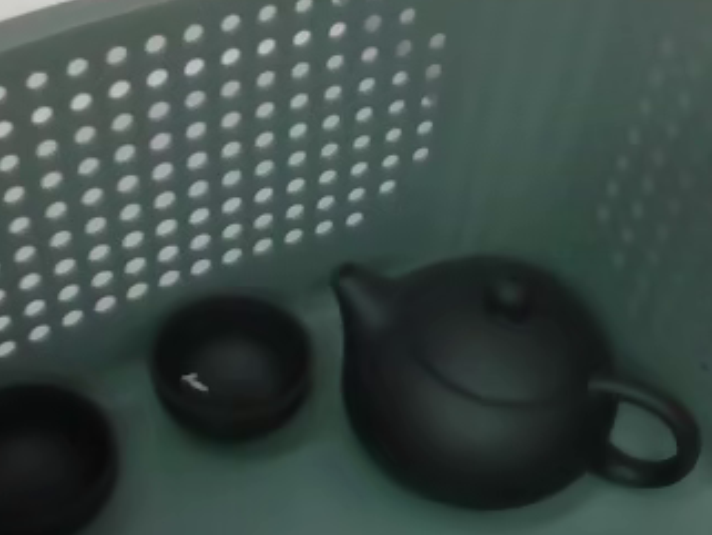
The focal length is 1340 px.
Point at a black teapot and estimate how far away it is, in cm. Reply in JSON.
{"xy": [497, 416], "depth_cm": 35.7}
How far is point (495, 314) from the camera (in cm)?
36.2
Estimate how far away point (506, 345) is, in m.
0.360
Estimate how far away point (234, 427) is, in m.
0.376
